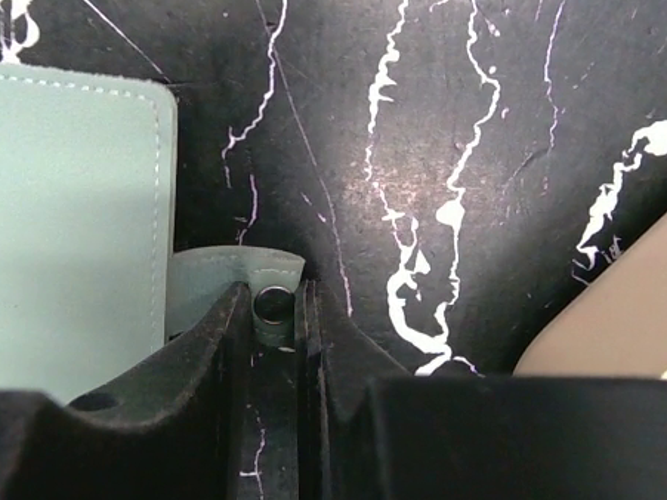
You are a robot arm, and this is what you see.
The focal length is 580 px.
the button at (x=269, y=303) camera distance = 14.7 cm
distance camera to the spot at (x=287, y=274) = 14.6 cm
the spot at (x=577, y=114) / the button at (x=269, y=303) distance = 8.9 cm
the spot at (x=475, y=182) depth value = 14.8 cm
the spot at (x=475, y=182) distance from the spot at (x=531, y=252) = 2.6 cm
camera-to-spot at (x=59, y=342) distance = 13.3 cm
